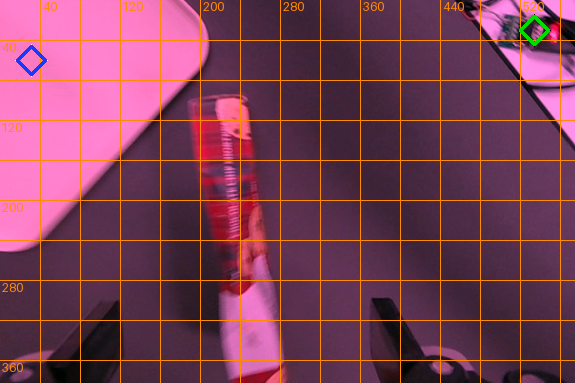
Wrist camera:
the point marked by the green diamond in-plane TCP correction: right: 27.3 centimeters, then up: 14.1 centimeters
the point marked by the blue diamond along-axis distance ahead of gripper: 22.2 centimeters
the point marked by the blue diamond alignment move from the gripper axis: left: 19.5 centimeters, then up: 10.7 centimeters
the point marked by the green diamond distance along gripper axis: 28.2 centimeters
